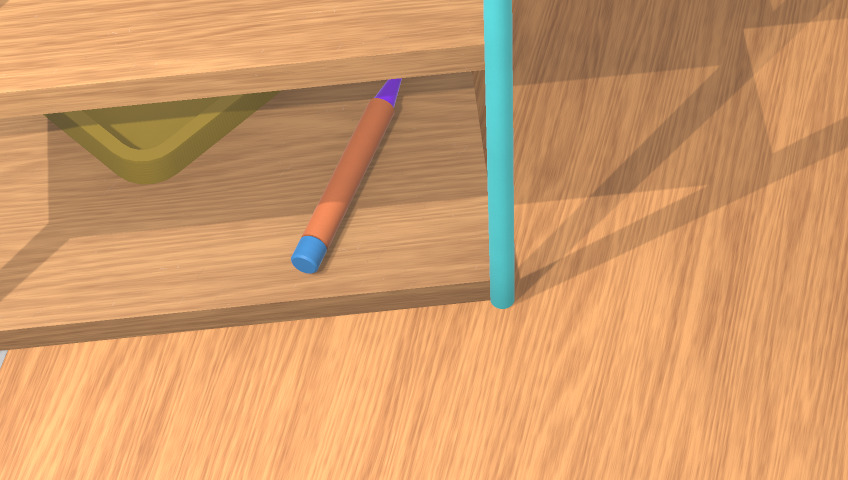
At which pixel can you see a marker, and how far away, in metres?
(346, 179), 1.159 metres

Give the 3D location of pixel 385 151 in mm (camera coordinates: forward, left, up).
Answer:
(1185, 19, 44)

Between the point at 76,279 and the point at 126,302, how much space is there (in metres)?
0.028

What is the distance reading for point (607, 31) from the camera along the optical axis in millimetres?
1247

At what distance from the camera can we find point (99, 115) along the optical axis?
1201 mm

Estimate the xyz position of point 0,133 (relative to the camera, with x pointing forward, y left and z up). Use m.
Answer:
(1.200, 0.211, 0.053)

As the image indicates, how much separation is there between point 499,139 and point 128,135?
0.234 m

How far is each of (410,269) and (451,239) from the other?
0.026m

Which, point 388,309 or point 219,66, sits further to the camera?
point 388,309

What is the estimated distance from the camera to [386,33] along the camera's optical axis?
1003mm

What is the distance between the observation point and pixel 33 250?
115.7cm

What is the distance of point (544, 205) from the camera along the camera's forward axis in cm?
118.3

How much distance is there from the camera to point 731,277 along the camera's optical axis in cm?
115.4

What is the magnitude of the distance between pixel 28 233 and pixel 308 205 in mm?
136

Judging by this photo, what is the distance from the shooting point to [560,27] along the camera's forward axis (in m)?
1.249

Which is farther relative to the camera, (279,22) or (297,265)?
(297,265)

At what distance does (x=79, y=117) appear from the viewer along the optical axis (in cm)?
118.0

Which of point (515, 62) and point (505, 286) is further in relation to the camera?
point (515, 62)
